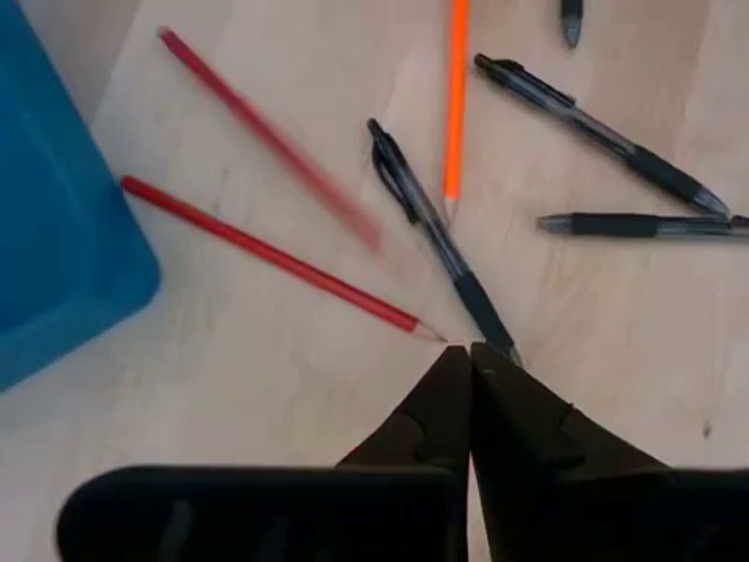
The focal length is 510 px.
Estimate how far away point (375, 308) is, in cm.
23.3
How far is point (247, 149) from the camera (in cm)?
24.6
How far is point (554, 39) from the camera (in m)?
0.25
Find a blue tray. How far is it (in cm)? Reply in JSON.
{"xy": [33, 266], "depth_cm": 23.8}
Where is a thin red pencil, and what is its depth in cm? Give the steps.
Location: (342, 205)
Opposite edges: (159, 29), (382, 243)
Size in pixels = sqrt((382 - 159)**2 + (243 - 29)**2) = 309 px
Actual size ~ 15.8 cm
Distance = focal length * actual size / size in pixels = 510 * 15.8 / 309 = 26.1 cm
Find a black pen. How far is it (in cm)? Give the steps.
Location: (509, 75)
Opposite edges: (478, 54), (728, 215)
Size in pixels = sqrt((728 - 478)**2 + (215 - 54)**2) = 297 px
Actual size ~ 14.0 cm
Distance = focal length * actual size / size in pixels = 510 * 14.0 / 297 = 24.0 cm
